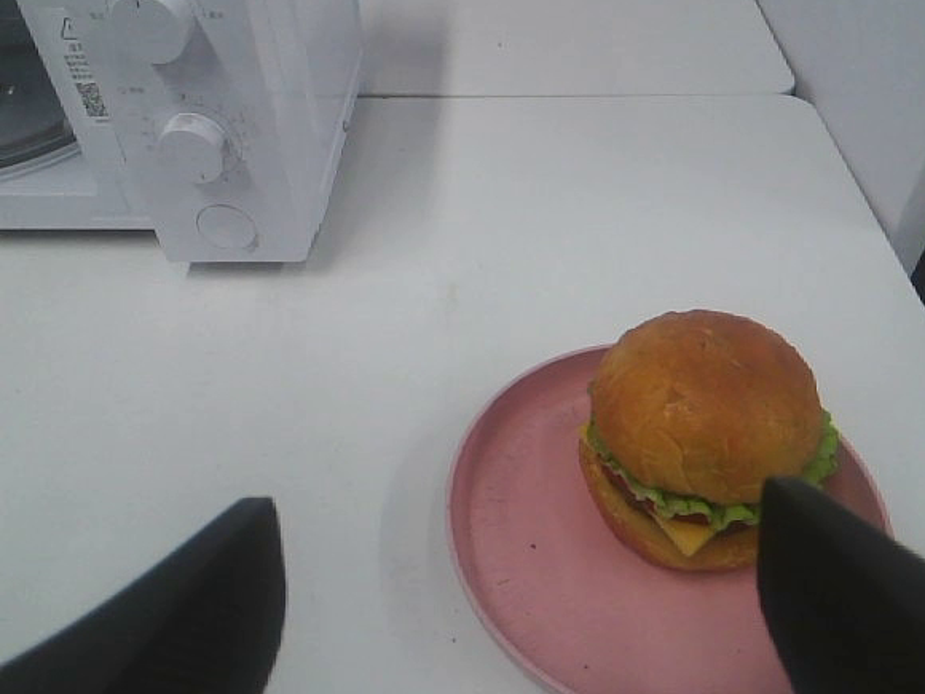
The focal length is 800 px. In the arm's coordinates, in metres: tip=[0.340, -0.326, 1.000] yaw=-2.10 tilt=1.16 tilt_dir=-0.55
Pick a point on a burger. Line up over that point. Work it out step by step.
Burger: pixel (705, 434)
Spot straight below the gripper: below the image
Offset right in the image ≈ 0.090 m
Offset up in the image ≈ 0.151 m
Image right, in the arm's axes = (cos(yaw), sin(yaw)) = (cos(-2.10), sin(-2.10)) = (-0.505, -0.863)
Image up, in the arm's axes = (-sin(yaw), cos(yaw)) = (0.863, -0.505)
Move = offset right × image right + offset up × image up = 0.090 × (-0.505, -0.863) + 0.151 × (0.863, -0.505) = (0.085, -0.154) m
Goal = tip + move = (0.340, -0.326) + (0.085, -0.154) = (0.425, -0.480) m
Length of the move = √(0.085² + (-0.154)²) = 0.176 m
Already lined up (within 0.02 m)? 0.176 ≥ 0.02, so no
